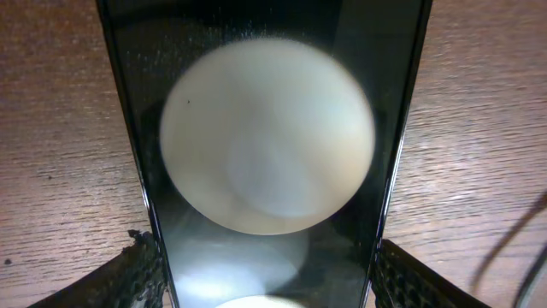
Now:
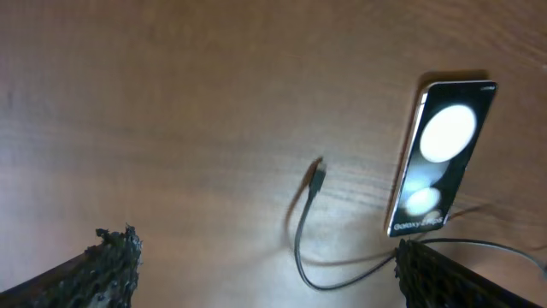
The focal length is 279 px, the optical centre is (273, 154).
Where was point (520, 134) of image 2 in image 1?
out of view
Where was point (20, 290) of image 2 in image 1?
on the gripper
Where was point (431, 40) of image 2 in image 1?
out of view
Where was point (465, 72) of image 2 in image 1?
out of view
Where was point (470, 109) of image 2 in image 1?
out of view
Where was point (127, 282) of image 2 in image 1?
on the gripper
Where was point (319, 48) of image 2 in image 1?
[451, 11]
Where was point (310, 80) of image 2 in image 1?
[442, 82]
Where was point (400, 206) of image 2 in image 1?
out of view
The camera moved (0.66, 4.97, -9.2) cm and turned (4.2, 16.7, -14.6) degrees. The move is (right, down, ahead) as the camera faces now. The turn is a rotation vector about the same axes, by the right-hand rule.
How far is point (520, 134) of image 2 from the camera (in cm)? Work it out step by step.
In image 1: out of view, so can't triangulate
Depth by eye ≈ 28.4 cm
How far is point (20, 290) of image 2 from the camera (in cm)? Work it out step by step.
In image 1: it moves with the camera, so can't triangulate
Depth by eye ≈ 5.6 cm
